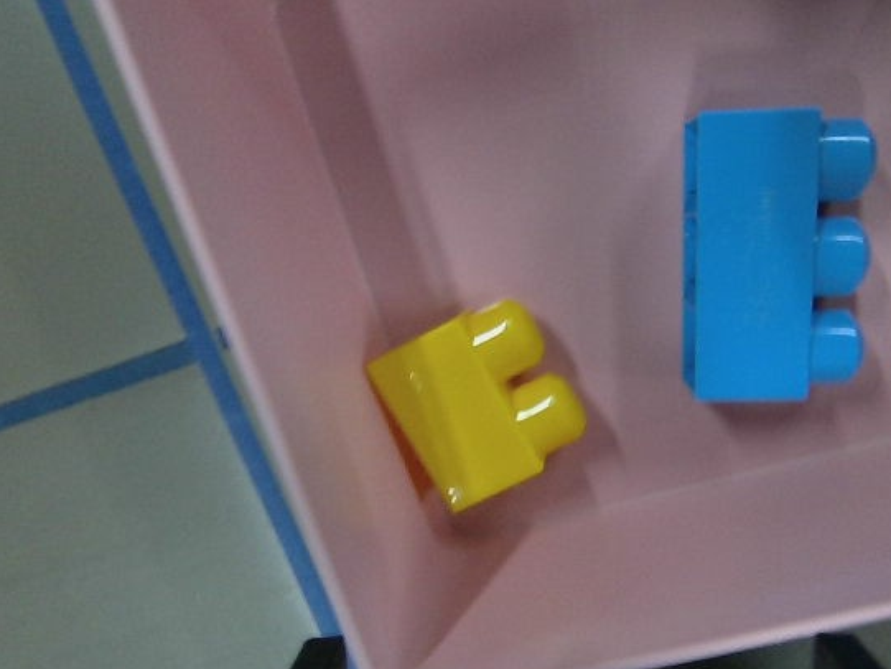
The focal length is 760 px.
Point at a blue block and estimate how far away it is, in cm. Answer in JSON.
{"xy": [763, 256], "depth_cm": 24.8}
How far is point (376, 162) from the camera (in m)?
0.29
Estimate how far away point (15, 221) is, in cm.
30.1
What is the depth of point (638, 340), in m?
0.29
